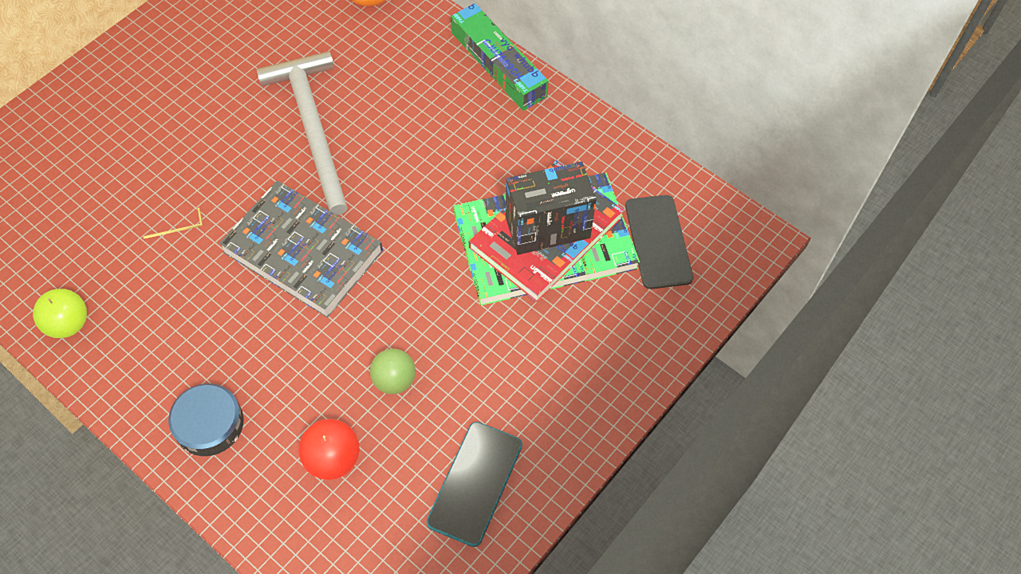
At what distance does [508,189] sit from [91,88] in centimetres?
67.7

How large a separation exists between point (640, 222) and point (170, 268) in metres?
0.64

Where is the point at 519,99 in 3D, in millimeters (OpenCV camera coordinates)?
(13, -273, 1533)

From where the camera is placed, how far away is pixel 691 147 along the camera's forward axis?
5.983 feet

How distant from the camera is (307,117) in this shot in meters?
1.51

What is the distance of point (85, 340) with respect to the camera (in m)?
1.36

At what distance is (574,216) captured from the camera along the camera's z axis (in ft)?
4.39

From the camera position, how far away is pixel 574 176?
1.33 metres

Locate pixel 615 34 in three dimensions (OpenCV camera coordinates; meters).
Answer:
(0.174, -0.418, 1.748)

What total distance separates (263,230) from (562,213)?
0.41 metres

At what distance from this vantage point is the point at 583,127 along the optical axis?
5.032 feet

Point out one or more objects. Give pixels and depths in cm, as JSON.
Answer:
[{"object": "phone", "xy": [659, 241], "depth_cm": 143.4}, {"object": "box", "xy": [549, 207], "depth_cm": 131.0}]

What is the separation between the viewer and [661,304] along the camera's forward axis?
139.8cm

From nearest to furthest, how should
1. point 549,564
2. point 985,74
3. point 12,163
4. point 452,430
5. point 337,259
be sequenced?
point 452,430 → point 337,259 → point 12,163 → point 549,564 → point 985,74

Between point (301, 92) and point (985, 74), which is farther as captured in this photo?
point (985, 74)

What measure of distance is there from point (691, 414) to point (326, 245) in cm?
108.7

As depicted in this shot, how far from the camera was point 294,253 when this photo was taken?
1399 mm

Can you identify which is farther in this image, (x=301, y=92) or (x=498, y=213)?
(x=301, y=92)
